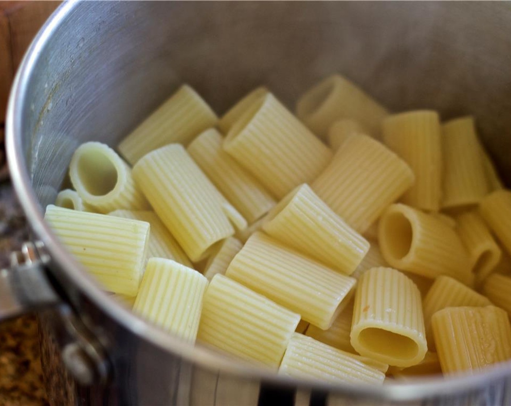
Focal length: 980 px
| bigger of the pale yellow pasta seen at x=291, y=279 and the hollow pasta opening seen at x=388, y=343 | pale yellow pasta |
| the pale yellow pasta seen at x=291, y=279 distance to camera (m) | 0.359 |
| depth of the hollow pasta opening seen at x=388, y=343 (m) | 0.358 |
